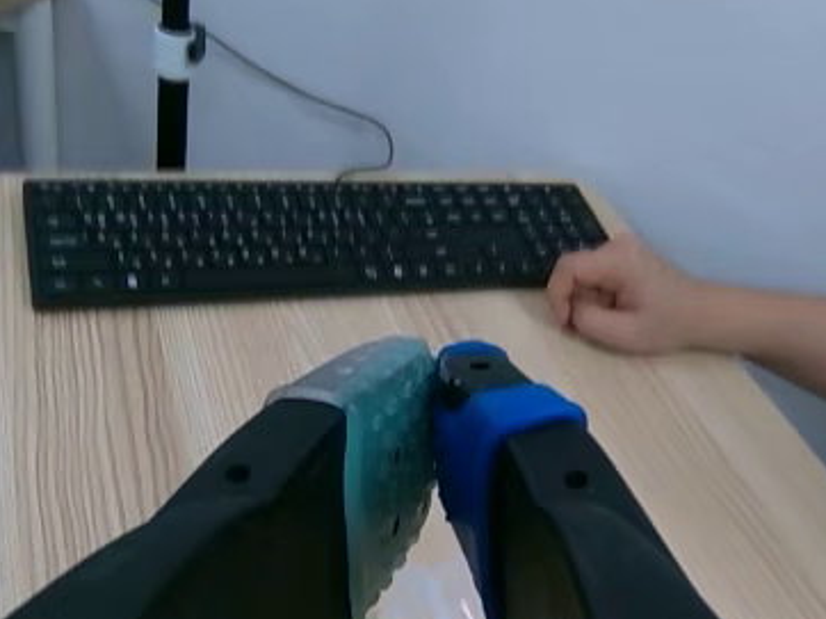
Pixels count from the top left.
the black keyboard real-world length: 407 mm
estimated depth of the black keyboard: 609 mm
